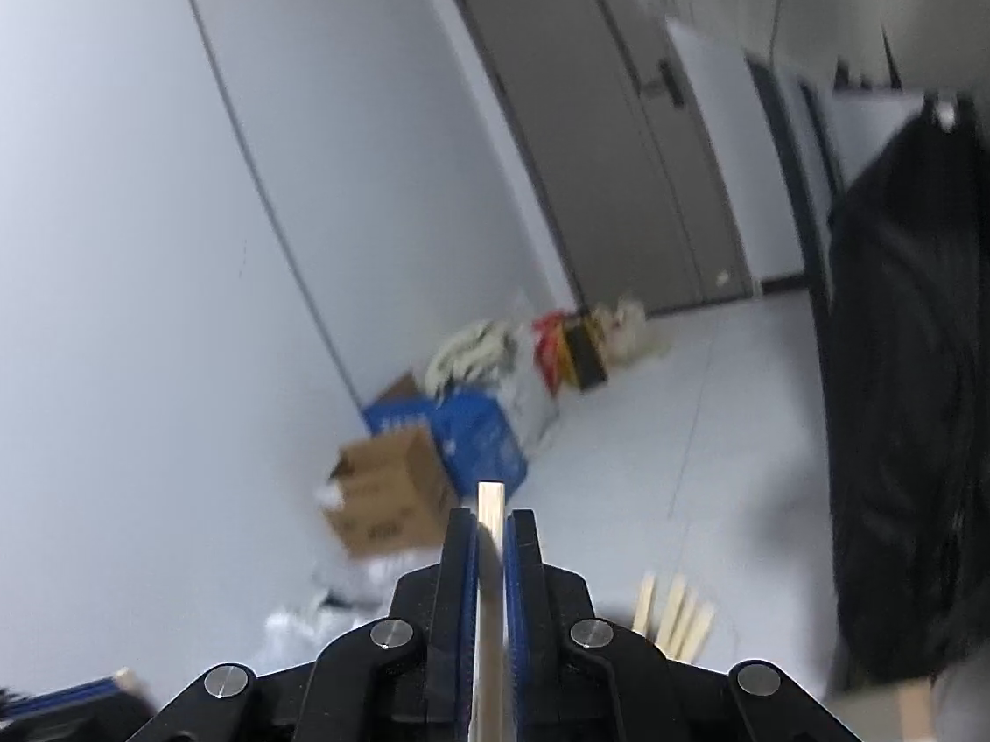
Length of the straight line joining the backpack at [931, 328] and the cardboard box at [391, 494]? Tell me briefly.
Around 41.8 inches, point to point.
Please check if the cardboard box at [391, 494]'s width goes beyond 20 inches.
No.
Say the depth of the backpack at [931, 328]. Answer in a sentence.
The depth is 8.9 inches.
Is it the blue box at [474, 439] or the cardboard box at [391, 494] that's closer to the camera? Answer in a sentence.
The cardboard box is in front.
